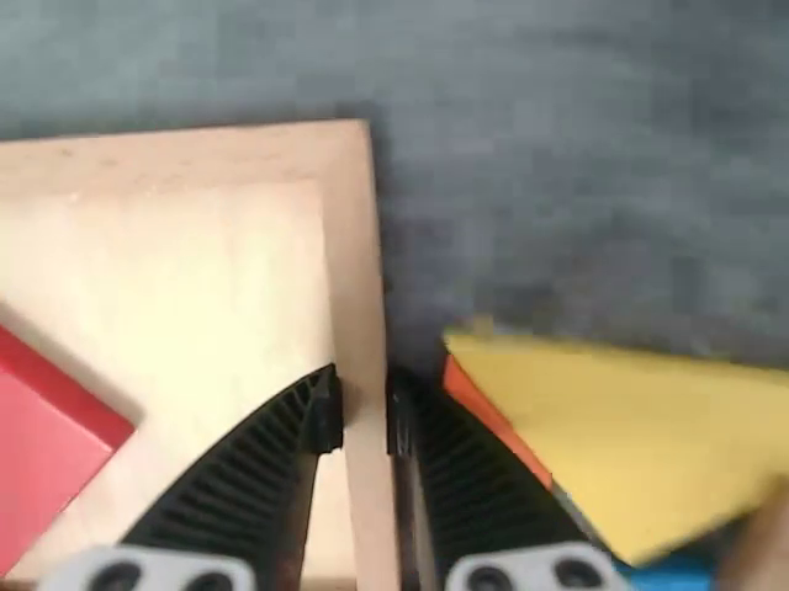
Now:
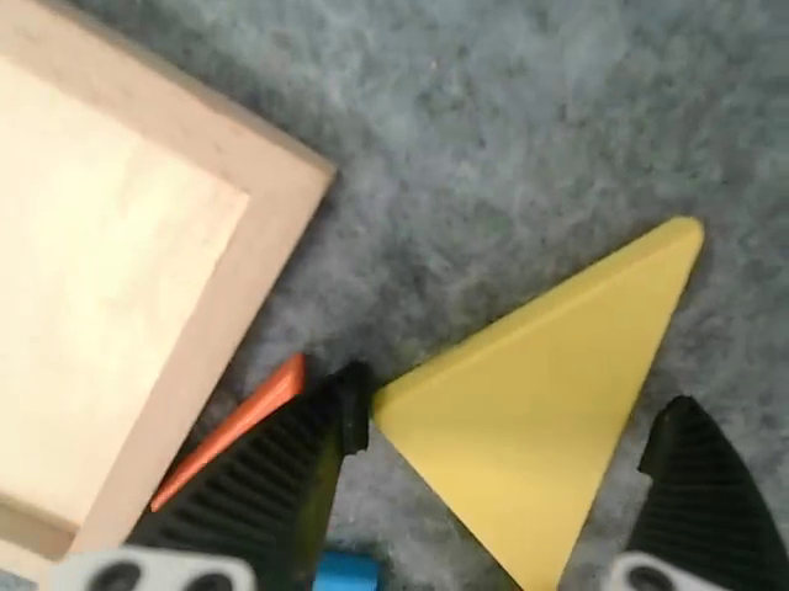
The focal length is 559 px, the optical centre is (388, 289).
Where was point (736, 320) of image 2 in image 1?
out of view
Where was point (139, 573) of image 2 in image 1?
on the gripper
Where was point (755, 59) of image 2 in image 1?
out of view
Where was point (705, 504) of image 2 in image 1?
on the gripper
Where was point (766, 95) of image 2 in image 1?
out of view
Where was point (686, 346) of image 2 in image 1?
out of view
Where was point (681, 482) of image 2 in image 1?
on the gripper
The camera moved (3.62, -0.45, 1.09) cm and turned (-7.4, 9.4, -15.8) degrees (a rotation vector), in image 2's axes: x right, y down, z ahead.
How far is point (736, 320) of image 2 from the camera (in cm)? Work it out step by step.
In image 1: out of view, so can't triangulate
Depth ~ 11.3 cm
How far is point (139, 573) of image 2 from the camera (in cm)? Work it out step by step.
In image 1: it moves with the camera, so can't triangulate
Depth ~ 7.2 cm
